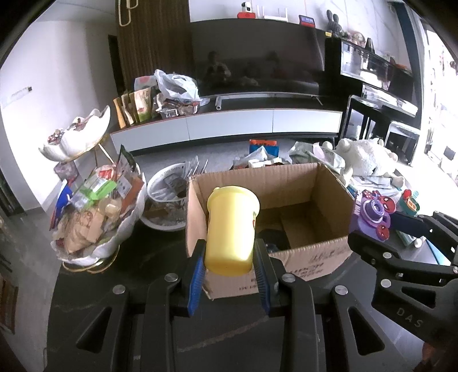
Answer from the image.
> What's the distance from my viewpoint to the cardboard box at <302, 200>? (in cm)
30.2 centimeters.
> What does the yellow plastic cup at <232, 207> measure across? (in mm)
31 millimeters.
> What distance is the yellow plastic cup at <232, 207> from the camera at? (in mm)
119 millimeters.
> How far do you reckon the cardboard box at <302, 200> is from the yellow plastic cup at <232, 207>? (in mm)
225 millimeters.
